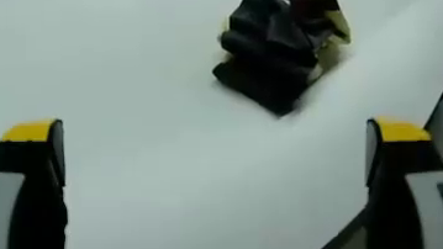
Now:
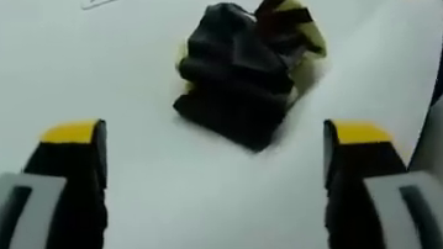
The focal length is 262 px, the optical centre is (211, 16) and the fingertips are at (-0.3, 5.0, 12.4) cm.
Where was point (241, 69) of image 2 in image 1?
[274, 45]
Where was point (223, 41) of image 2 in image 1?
[262, 20]
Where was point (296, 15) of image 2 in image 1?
[325, 3]
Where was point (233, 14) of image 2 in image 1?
out of view
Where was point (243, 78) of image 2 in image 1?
[276, 53]
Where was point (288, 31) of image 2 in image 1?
[317, 16]
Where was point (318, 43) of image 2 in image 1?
[343, 30]
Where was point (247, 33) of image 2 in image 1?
[281, 15]
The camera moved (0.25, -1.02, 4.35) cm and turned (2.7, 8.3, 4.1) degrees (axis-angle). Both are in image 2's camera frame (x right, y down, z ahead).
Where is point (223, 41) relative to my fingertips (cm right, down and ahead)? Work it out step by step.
Match in image 1: (262, 20)
Lens distortion: small
With the camera's turn undone = (262, 20) rotated by (-2.7, -8.3, -4.1) degrees = (224, 30)
Parallax in y = 30 - 41 = -11 px
Pixels from centre = 30 - 16 = 14 px
Depth = (focal length · move down - pixels from centre · move ahead) / parallax = (262 · (-1.02) - 14 · 4.35) / (-11) = (-267.24 - 60.9) / (-11) = -328.14 / (-11) = 29.8 cm
Right of the camera = (x - centre x) · depth / focal length = (223 - 211) · 29.8 / 262 = 1.4 cm
Down from the camera = (y - centre y) · depth / focal length = (41 - 16) · 29.8 / 262 = 2.8 cm
Offset = (right, down, depth) - fingertips = (1.4, 2.8, 29.8) - (-0.3, 5.0, 12.4) = (1.7, -2.2, 17.4) cm
Between the fingers? no
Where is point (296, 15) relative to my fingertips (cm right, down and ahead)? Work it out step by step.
Match in image 1: (325, 3)
Lens distortion: too large to triangulate
Estimated depth ≈ 29.5 cm
Right of the camera ≈ 10.0 cm
Down from the camera ≈ -0.1 cm
Offset = (right, down, depth) - fingertips = (10.0, -0.1, 29.5) - (-0.3, 5.0, 12.4) = (10.3, -5.1, 17.1) cm
Between the fingers? no
